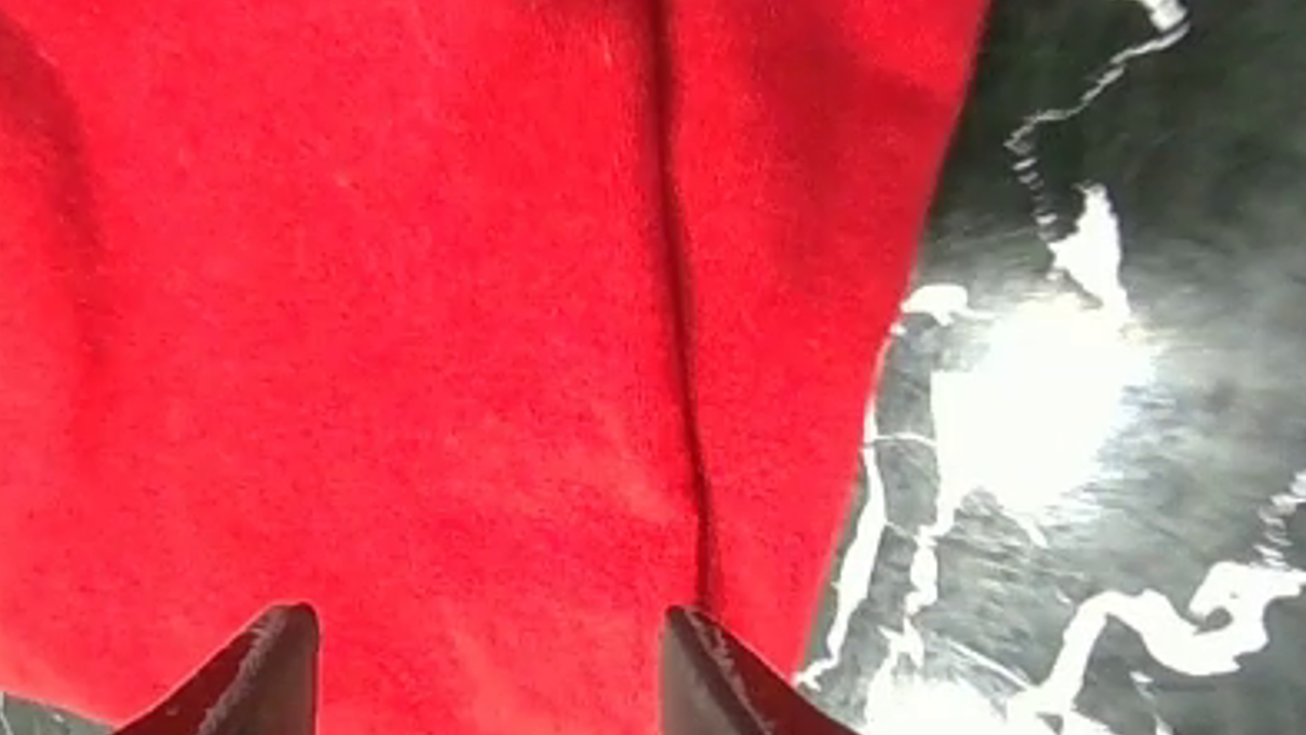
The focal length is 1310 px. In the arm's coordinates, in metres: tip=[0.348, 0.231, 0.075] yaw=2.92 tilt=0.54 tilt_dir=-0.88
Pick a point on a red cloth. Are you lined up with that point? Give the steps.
Red cloth: pixel (260, 128)
Going straight down, the gripper lands at: (646, 420)
Gap right in the image ~ -0.062 m
Gap up in the image ~ 0.037 m
Image right, in the arm's axes = (cos(yaw), sin(yaw)) = (cos(2.92), sin(2.92)) = (-0.976, 0.220)
Image up, in the arm's axes = (-sin(yaw), cos(yaw)) = (-0.220, -0.976)
Move = gap right * image right + gap up * image up = -0.062 * (-0.976, 0.220) + 0.037 * (-0.220, -0.976) = (0.052, -0.050) m
Goal = tip + move = (0.348, 0.231) + (0.052, -0.050) = (0.400, 0.181) m
Length of the move = sqrt(0.052**2 + (-0.050)**2) = 0.072 m
Lined up (within 0.02 m)? 0.072 >= 0.02, so no
